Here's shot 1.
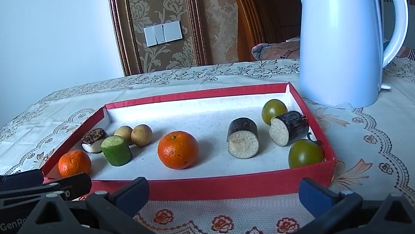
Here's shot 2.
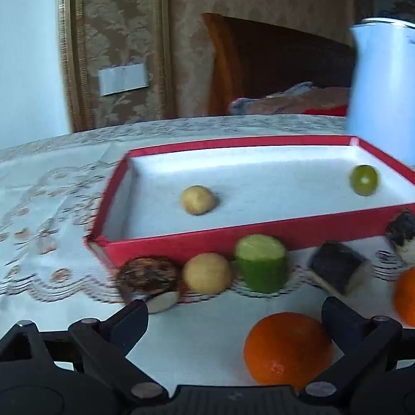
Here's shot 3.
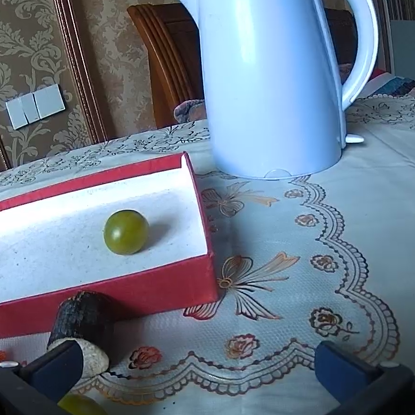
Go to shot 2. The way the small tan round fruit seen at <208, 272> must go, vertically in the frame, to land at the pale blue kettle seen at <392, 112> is up.
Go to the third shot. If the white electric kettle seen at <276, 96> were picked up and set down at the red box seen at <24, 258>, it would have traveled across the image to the left.
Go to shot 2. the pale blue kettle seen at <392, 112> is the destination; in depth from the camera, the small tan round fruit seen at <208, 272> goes farther
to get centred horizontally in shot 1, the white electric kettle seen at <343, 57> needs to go left.
